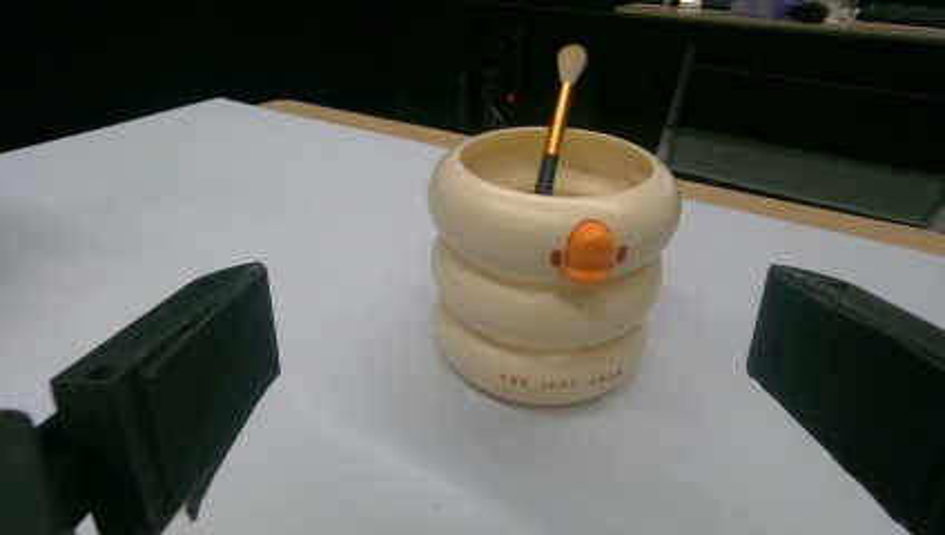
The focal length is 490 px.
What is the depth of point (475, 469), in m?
0.191
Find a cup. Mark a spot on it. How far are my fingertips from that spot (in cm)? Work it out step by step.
Where the fingertips would meet: at (510, 304), depth ≈ 11.2 cm
Cup: at (547, 264), depth ≈ 16.6 cm
Forward = object depth − fingertip depth = 16.6 − 11.2 = 5.4 cm
Right of the fingertips ≈ 1.7 cm
Down from the fingertips ≈ -1.0 cm
Straight-line distance = √(forward² + right² + down²) = √(5.4² + 1.7² + (-1.0)²) = 5.7 cm
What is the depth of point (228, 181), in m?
0.415
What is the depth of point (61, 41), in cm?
101.4
